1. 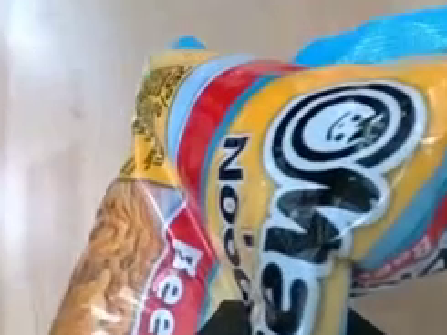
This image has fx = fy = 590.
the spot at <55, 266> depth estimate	25.2cm
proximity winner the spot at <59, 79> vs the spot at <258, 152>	the spot at <258, 152>
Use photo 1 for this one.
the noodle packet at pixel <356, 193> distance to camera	7.9cm
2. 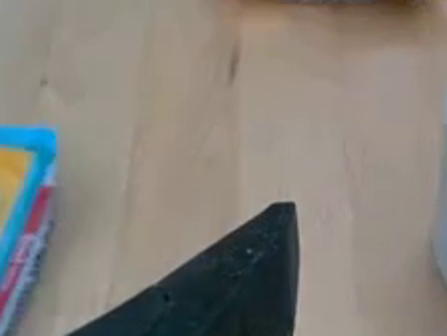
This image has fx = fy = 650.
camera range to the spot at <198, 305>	7.4cm
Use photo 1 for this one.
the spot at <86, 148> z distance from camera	26.6cm
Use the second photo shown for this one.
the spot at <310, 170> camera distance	28.7cm
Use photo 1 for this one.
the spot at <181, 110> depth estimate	12.5cm
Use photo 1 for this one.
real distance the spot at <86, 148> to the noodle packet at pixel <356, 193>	20.3cm
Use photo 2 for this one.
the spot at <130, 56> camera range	33.8cm
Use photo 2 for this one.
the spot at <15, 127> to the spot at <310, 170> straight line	12.3cm
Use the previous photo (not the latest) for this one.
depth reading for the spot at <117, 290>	12.9cm
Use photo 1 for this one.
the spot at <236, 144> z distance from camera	10.2cm
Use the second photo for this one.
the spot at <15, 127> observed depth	29.0cm
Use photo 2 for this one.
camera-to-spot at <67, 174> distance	29.9cm
